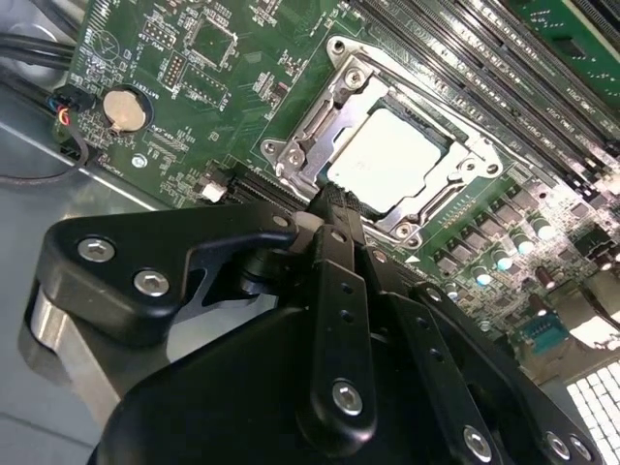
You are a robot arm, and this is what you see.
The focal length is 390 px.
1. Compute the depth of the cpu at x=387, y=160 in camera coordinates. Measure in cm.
About 18.0 centimeters.
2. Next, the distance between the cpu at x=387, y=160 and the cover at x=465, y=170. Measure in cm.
About 3.7 centimeters.
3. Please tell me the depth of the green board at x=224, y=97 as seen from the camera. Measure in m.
About 0.177 meters.
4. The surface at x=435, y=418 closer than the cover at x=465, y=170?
Yes.
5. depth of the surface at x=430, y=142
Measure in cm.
About 17.4 centimeters.
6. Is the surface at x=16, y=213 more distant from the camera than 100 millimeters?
Yes.
